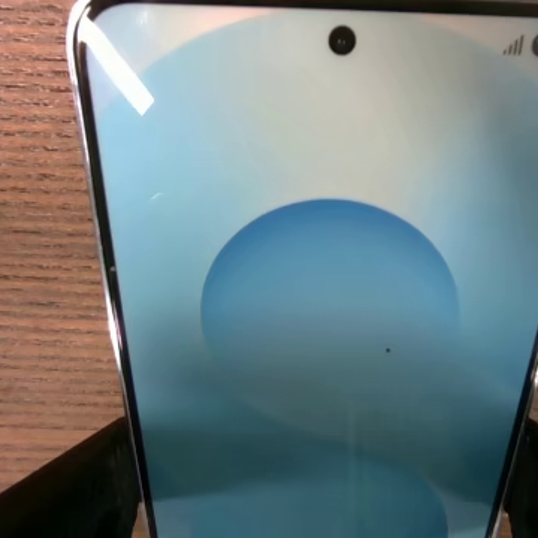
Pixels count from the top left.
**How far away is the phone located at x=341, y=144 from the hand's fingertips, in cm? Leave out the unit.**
5.8

